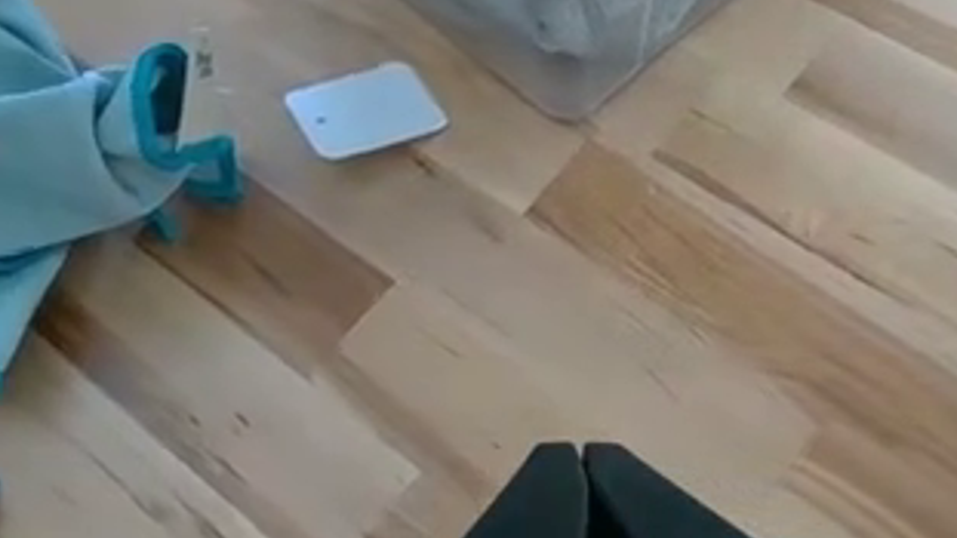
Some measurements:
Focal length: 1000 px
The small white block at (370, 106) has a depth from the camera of 14.3 in.
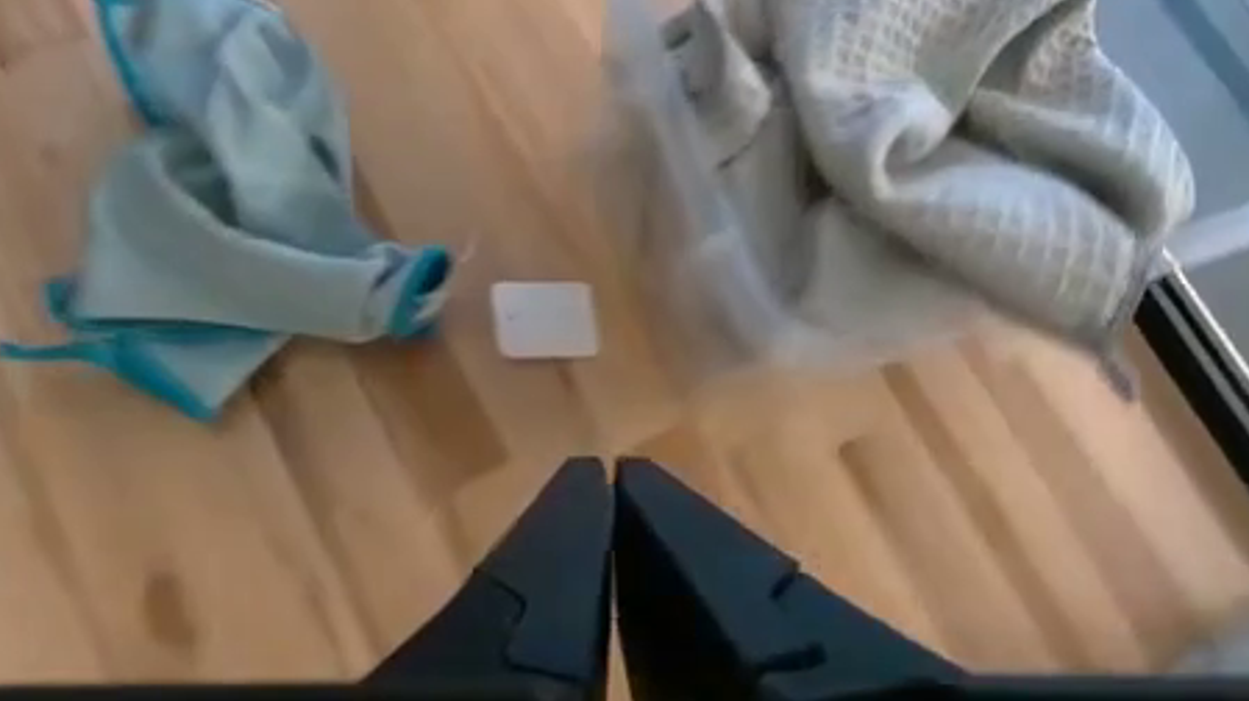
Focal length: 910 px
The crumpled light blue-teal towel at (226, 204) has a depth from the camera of 13.1 in.
